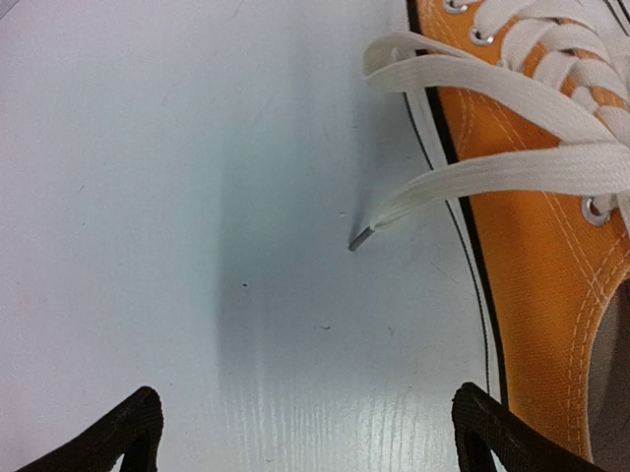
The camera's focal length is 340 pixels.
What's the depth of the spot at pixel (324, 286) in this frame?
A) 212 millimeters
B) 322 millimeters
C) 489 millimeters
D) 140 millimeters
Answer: D
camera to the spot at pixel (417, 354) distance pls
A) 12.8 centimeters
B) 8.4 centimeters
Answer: A
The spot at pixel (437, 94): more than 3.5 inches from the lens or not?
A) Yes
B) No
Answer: A
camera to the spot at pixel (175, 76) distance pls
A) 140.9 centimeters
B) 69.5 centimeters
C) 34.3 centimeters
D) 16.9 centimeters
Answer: D
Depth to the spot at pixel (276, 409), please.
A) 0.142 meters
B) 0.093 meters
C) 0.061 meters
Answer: A
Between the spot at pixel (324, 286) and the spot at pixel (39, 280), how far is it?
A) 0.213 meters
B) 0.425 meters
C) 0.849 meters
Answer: A
